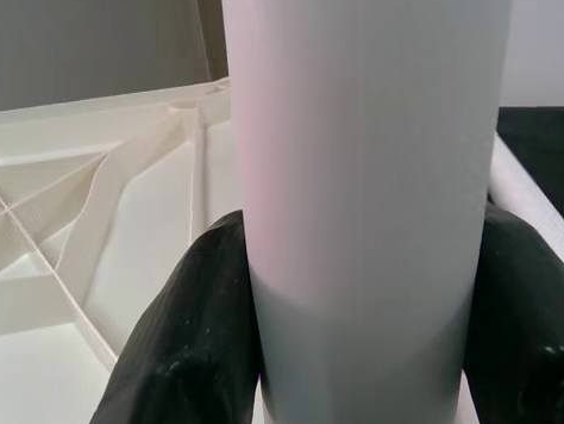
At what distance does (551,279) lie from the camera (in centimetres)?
6.0

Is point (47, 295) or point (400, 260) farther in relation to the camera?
point (47, 295)

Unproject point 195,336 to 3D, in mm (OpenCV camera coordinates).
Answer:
(-10, 15, 60)

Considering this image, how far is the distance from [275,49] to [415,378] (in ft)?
0.159

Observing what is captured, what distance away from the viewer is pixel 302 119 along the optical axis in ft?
0.185

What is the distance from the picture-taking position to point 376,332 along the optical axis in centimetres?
6.3

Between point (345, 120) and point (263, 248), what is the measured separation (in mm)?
21

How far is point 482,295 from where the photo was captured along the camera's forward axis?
0.066m

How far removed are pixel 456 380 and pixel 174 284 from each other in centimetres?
4.6

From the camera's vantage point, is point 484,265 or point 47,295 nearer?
point 484,265

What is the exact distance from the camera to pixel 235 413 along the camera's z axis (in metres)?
0.064

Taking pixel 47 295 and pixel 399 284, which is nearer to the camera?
pixel 399 284

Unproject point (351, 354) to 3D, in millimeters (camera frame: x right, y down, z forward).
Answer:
(10, 19, 66)

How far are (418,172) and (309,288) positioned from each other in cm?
2.0

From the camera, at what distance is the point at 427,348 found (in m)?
0.066

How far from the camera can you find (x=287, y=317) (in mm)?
67

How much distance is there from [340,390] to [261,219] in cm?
2.7

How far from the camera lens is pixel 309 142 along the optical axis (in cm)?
5.7

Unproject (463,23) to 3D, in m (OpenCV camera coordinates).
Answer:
(0.021, -0.022, 0.053)

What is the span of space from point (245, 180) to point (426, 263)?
26 mm

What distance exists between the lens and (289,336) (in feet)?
0.226
